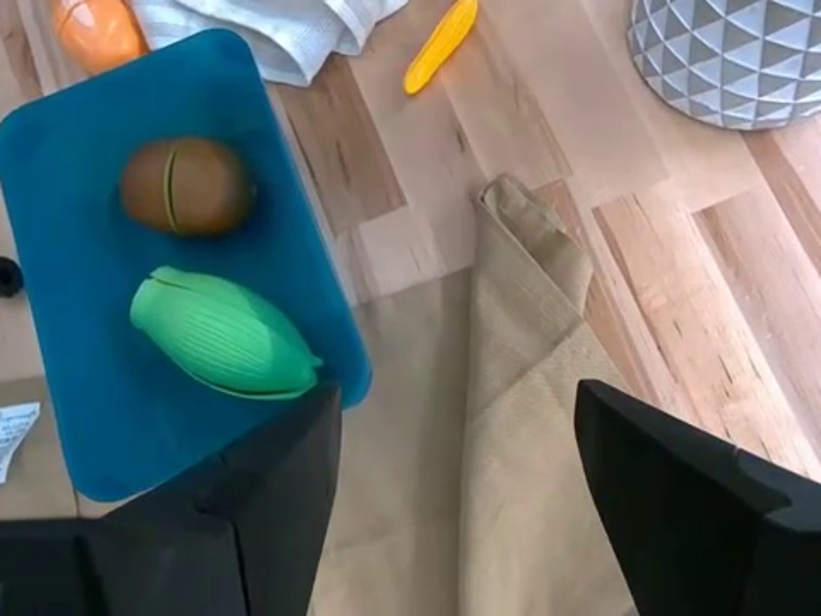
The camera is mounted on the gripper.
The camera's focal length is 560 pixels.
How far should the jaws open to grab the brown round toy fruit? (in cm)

The real-world width of the brown round toy fruit is close to 6 centimetres.

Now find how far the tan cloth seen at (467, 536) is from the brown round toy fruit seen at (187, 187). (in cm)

The segment joining the brown round toy fruit seen at (187, 187) and the tan cloth seen at (467, 536) has a length of 21 centimetres.

